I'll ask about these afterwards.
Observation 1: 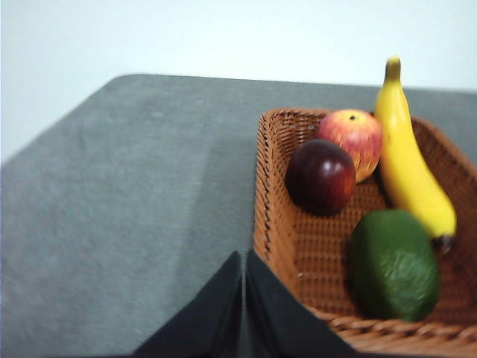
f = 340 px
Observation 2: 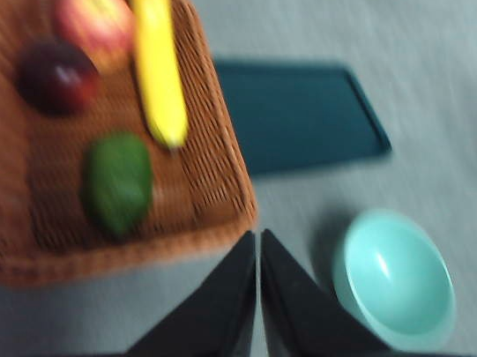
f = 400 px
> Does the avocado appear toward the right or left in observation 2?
Left
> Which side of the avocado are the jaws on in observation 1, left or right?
Left
